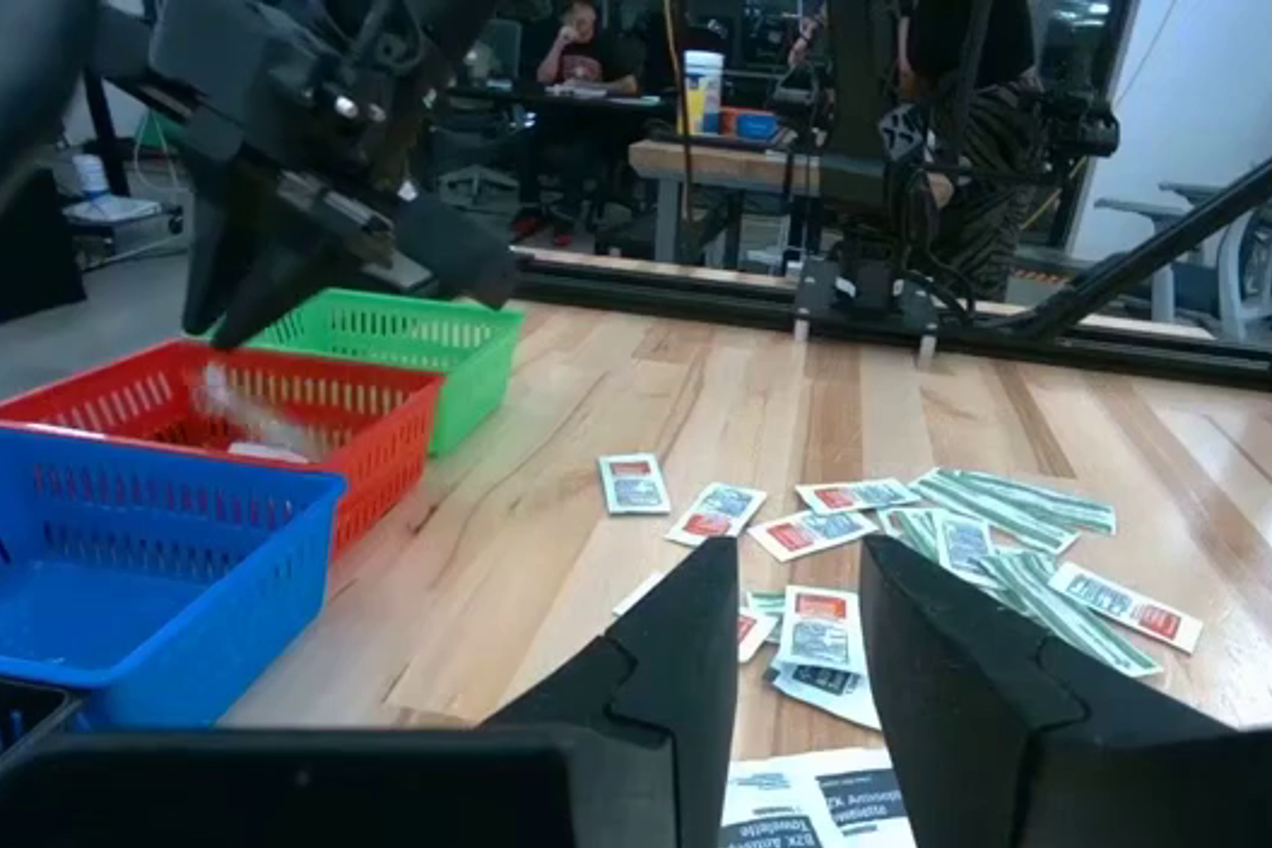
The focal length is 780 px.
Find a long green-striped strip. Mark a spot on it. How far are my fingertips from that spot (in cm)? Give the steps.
Where the fingertips would meet: pixel (804, 578), depth ≈ 11.0 cm
Long green-striped strip: pixel (1041, 533), depth ≈ 40.9 cm
Ahead = object depth - fingertip depth = 40.9 - 11.0 = 29.9 cm
Right of the fingertips ≈ 15.3 cm
Down from the fingertips ≈ 2.9 cm
Distance = √(ahead² + right² + down²) = √(29.9² + 15.3² + 2.9²) = 33.7 cm
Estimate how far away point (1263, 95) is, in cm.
337.9
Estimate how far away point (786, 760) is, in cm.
26.3
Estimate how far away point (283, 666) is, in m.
0.28
